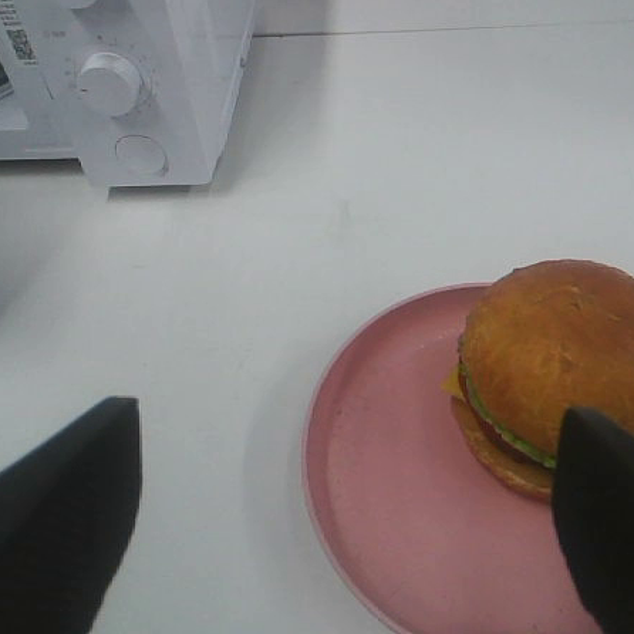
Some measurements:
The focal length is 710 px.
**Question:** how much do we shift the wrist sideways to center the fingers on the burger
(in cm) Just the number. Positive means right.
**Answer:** 9.3

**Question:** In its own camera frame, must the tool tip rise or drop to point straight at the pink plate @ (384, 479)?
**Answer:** down

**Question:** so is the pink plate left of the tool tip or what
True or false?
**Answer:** false

